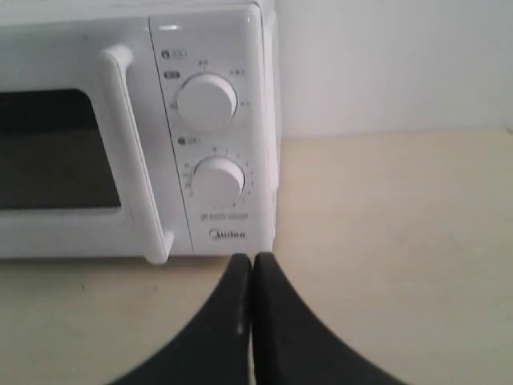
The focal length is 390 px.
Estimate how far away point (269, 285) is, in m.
0.095
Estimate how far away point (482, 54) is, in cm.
59.2
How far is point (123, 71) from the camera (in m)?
0.282
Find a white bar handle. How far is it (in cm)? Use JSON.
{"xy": [120, 135], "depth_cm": 30.2}
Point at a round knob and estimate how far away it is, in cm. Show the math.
Location: (207, 98)
Edge pixels: (177, 103), (236, 103)
Size in the image = 236 - 177 = 59 px
True size: about 4.6 cm
Distance from the camera = focal length * true size / size in the image = 390 * 4.6 / 59 = 30.4 cm
